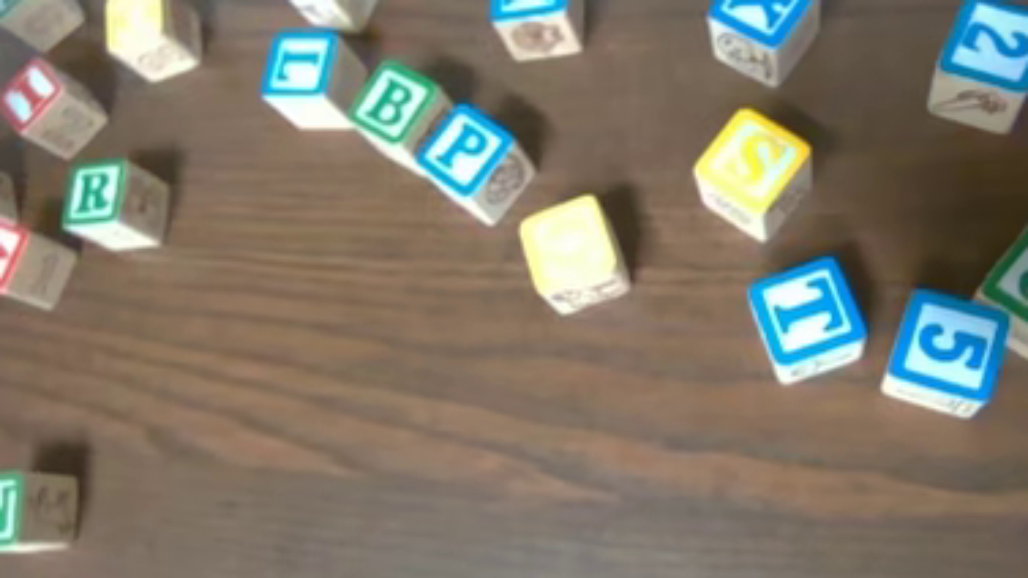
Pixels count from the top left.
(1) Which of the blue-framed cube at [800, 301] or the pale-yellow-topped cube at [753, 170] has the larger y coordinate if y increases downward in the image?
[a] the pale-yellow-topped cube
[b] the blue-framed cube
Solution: [b] the blue-framed cube
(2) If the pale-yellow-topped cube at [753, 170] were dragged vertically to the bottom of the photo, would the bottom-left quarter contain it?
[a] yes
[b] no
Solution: [b] no
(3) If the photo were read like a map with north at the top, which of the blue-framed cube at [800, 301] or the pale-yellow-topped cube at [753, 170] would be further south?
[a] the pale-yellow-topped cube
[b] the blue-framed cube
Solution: [b] the blue-framed cube
